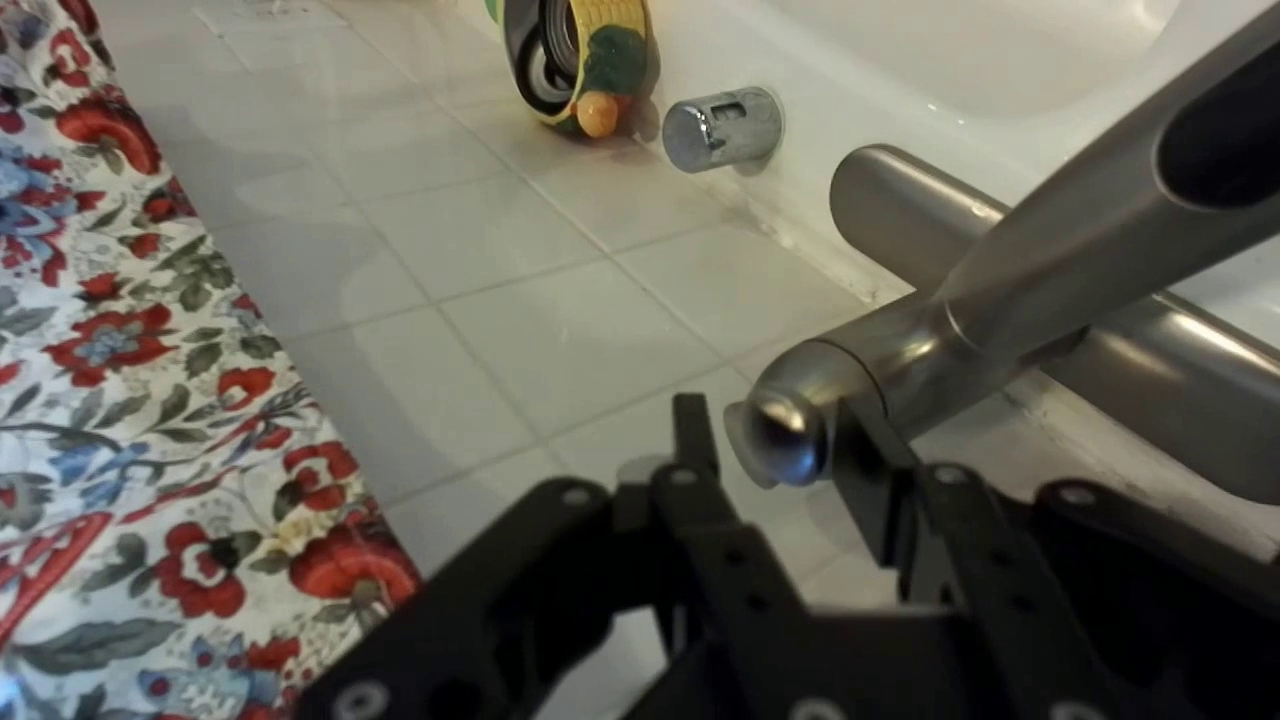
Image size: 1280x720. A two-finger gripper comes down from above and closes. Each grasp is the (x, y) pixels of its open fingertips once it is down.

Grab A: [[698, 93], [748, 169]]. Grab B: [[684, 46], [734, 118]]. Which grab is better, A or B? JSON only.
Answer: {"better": "A", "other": "finger_hits_object"}

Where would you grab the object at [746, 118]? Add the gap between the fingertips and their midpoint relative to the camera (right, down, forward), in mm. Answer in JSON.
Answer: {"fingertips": [[691, 88], [753, 178]], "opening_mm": 75, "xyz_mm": [48, -137, 439]}

